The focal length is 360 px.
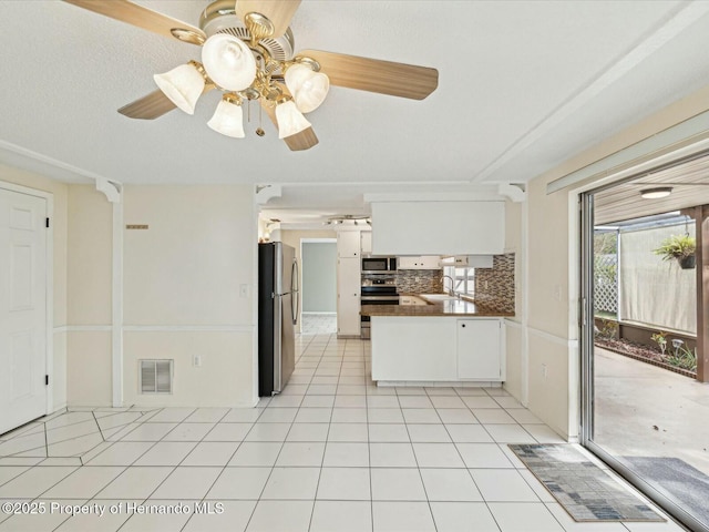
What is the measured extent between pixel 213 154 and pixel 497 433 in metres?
3.18

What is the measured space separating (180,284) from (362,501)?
2.65 metres

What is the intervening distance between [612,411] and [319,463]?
8.35 feet

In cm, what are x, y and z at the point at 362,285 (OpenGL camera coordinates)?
(16, -38, -698)

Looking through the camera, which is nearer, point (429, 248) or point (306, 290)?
point (429, 248)

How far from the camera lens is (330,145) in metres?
2.51

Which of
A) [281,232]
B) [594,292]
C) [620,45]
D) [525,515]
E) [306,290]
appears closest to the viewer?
[620,45]

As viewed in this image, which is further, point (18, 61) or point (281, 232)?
point (281, 232)

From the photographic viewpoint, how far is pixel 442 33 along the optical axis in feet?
4.33

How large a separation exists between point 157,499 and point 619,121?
3512 mm

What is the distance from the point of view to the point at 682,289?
2.15 metres

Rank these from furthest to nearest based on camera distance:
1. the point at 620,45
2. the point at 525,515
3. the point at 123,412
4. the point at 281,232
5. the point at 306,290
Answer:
the point at 306,290 > the point at 281,232 > the point at 123,412 > the point at 525,515 > the point at 620,45

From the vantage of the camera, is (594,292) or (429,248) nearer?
(594,292)

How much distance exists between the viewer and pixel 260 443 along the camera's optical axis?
279cm

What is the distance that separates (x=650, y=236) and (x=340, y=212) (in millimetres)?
3815

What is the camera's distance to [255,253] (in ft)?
12.0

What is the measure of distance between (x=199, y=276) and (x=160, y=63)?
2432 millimetres

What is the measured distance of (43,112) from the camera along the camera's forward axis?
1.97 meters

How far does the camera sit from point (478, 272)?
5.05m

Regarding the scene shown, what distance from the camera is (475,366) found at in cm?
402

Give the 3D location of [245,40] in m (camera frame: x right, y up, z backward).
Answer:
(-0.33, 0.68, -1.08)

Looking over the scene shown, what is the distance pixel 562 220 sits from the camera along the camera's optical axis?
2.90 metres

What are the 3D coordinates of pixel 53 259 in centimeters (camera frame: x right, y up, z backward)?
(-289, 6, -343)
